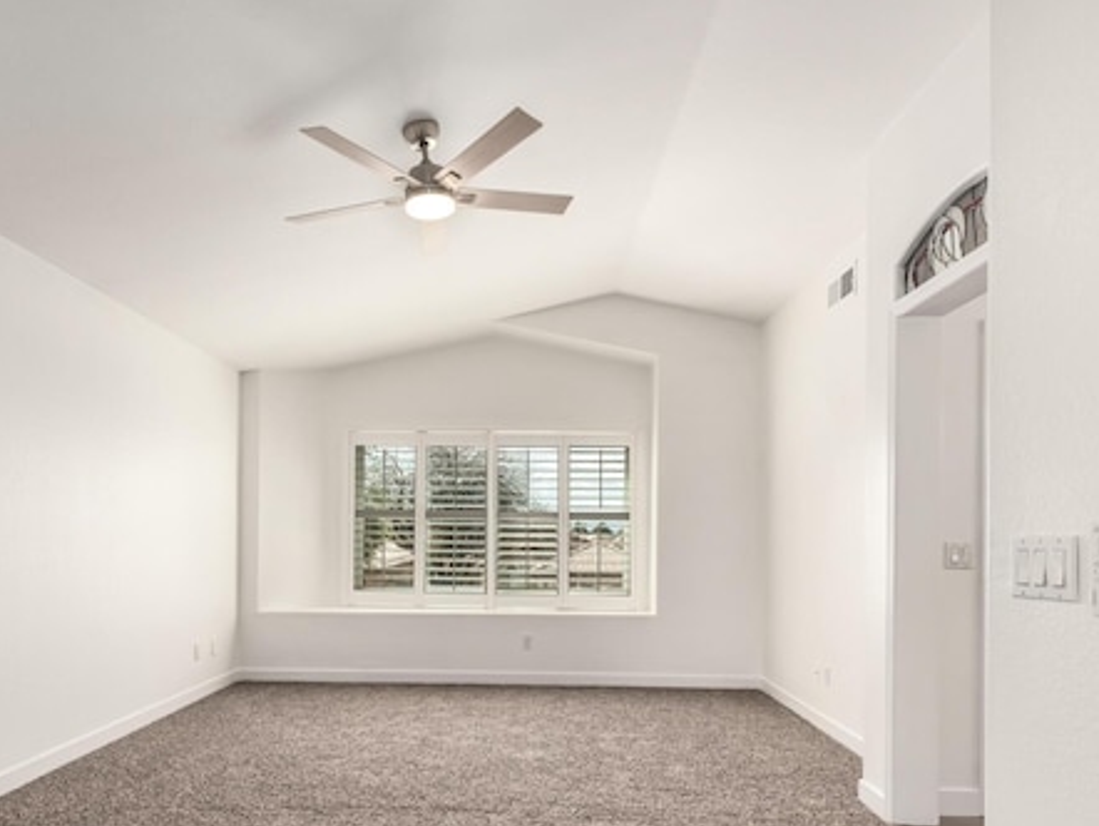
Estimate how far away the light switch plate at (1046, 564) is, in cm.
125.9
